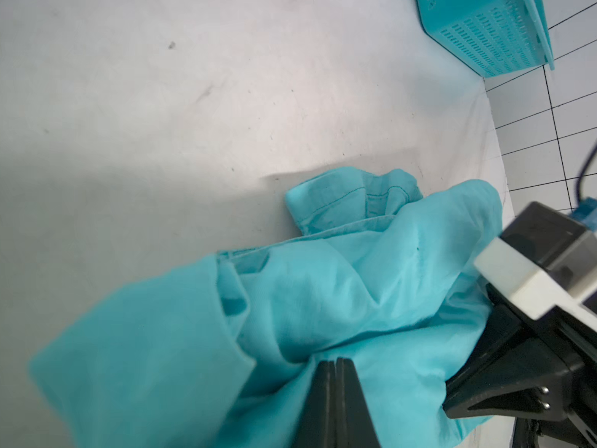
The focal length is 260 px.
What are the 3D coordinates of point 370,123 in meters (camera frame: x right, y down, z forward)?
(0.061, -0.078, 0.207)

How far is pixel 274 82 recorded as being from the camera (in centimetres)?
15.0

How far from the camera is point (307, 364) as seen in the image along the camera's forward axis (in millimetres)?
95

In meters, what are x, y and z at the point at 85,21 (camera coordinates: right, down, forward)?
(-0.075, -0.067, 0.102)

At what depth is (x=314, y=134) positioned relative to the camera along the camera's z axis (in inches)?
6.49

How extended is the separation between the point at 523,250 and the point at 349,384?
105 millimetres

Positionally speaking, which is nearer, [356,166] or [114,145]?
[114,145]

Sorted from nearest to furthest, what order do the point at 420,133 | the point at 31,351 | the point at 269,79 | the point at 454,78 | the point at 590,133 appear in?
the point at 31,351
the point at 269,79
the point at 420,133
the point at 454,78
the point at 590,133

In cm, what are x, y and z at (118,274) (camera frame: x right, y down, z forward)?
(-6.2, 1.7, 9.8)

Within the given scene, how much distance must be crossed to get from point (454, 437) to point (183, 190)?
0.206m

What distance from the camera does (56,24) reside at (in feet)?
0.320

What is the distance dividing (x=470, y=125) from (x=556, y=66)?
0.248 metres

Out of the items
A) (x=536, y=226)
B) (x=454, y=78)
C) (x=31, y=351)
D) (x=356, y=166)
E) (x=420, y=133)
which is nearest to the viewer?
(x=31, y=351)

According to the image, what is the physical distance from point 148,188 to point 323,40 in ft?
0.501

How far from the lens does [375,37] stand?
0.229m

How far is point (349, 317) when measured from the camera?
0.100 meters

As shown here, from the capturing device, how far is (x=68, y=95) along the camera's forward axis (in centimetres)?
9.7

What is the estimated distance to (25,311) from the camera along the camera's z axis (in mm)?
86

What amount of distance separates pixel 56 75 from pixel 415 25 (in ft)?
1.138

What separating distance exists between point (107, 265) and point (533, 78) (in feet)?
2.307

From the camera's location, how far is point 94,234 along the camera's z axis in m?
0.096

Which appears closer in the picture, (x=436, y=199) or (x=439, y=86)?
(x=436, y=199)

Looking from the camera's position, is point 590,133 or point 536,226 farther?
point 590,133
